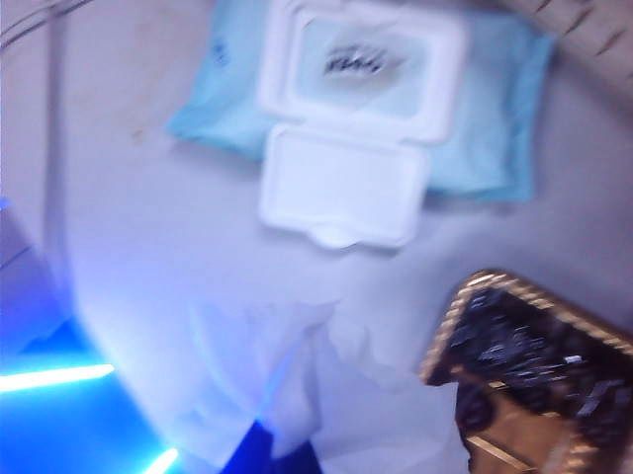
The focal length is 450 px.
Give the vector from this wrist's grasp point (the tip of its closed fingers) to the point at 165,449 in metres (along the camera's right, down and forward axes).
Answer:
(-0.096, 0.107, 0.207)

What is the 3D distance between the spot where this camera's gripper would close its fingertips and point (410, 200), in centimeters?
20.3

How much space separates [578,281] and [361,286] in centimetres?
14.4

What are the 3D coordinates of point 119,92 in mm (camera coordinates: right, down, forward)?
(-152, -107, 338)

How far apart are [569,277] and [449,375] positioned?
0.107m

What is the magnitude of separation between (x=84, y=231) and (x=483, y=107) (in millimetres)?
284

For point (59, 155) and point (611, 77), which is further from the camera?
point (59, 155)

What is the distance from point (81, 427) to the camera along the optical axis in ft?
1.016

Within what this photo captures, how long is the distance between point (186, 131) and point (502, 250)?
0.745ft

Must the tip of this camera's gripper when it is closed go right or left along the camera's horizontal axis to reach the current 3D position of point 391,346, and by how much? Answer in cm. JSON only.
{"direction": "right", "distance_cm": 5.6}

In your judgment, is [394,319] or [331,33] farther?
[394,319]

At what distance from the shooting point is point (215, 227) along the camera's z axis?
1.055 ft

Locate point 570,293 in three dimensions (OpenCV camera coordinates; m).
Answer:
(0.165, 0.039, 0.300)

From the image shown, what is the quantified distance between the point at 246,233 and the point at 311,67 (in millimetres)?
120

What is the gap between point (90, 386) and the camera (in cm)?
31.2

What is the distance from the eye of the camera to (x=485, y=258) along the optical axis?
30.8cm

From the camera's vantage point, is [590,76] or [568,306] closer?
[568,306]

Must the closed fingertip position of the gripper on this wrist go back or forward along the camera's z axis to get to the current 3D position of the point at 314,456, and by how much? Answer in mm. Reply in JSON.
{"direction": "back", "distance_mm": 18}

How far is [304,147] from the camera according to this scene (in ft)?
0.907

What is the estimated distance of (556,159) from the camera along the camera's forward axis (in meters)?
0.315

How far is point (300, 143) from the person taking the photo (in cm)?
27.6

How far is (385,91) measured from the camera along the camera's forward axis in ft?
0.888

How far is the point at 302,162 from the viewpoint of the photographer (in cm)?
27.9

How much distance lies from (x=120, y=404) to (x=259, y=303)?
0.117 metres

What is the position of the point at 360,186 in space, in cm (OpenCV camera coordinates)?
(2.4, -3.1, 27.9)
